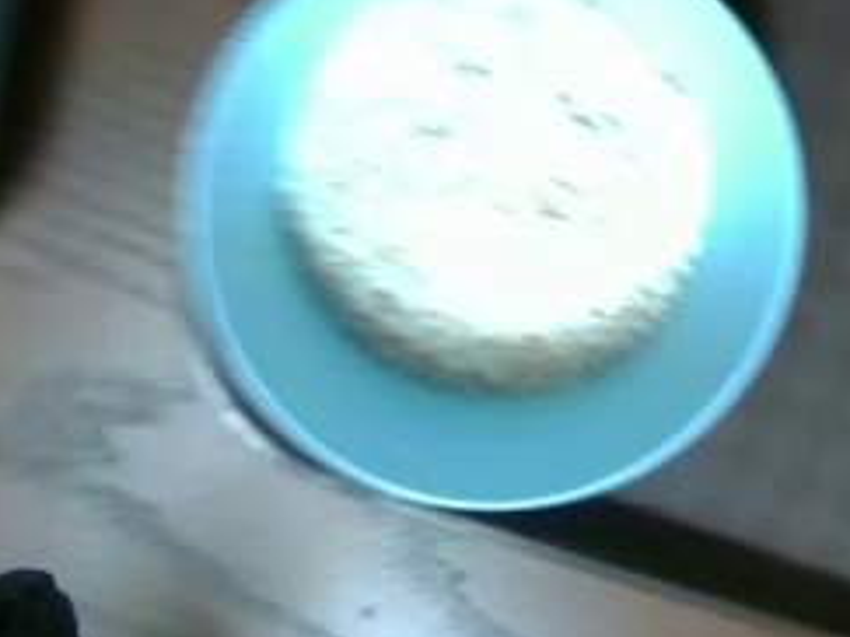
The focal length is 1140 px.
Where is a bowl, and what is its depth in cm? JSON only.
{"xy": [459, 449], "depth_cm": 24.7}
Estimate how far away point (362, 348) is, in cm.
26.2
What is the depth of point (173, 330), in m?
0.268
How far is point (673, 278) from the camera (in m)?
0.262
